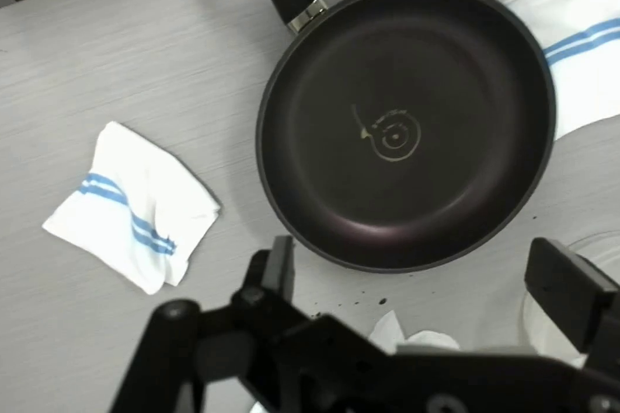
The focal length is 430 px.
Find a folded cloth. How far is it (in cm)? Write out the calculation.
Position in the image: (141, 209)
Opposite edges: (85, 178), (196, 246)
Apparent span = sqrt((196 - 85)^2 + (246 - 178)^2) = 130 px
True span: about 14.0 cm
Distance = focal length * true span / apparent span = 430 * 14.0 / 130 = 46.3 cm
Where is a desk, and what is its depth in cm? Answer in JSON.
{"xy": [41, 319], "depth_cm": 56.3}
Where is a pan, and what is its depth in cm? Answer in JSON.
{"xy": [409, 185], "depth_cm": 49.9}
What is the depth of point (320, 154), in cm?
48.2
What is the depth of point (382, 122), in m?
0.474
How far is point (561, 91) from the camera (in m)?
0.448
